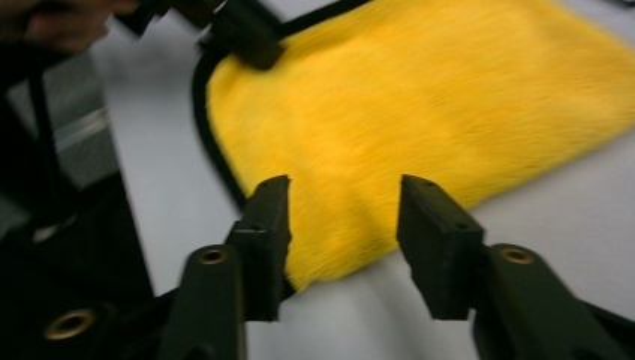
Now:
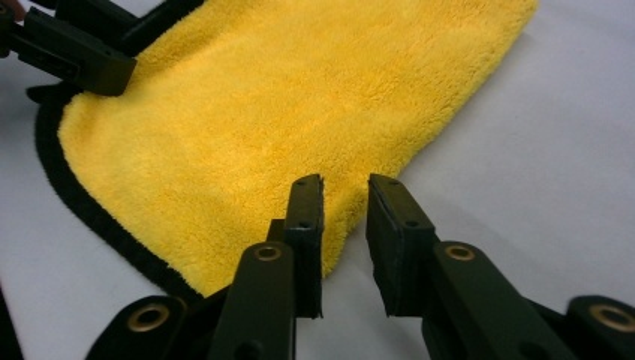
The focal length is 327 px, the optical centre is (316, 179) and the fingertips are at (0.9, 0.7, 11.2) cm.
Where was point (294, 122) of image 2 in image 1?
[391, 134]
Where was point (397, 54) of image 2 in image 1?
[506, 104]
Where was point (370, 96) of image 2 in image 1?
[464, 133]
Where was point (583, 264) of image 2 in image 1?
out of view
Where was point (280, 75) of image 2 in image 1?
[393, 90]
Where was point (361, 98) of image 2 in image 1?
[456, 131]
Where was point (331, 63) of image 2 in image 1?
[441, 93]
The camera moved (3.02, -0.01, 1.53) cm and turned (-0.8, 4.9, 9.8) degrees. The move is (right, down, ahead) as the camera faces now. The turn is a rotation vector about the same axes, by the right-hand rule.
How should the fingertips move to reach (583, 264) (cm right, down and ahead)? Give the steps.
In image 1: out of view, so can't triangulate
Depth by eye: about 10.8 cm
Right of the camera = (x - centre x) * depth / focal length = (583 - 316) * 10.8 / 327 = 8.8 cm
Down from the camera = (y - centre y) * depth / focal length = (264 - 179) * 10.8 / 327 = 2.8 cm
Offset = (right, down, depth) - fingertips = (8.8, 2.8, 10.8) - (0.9, 0.7, 11.2) = (7.9, 2.1, -0.4) cm
Between the fingers? no
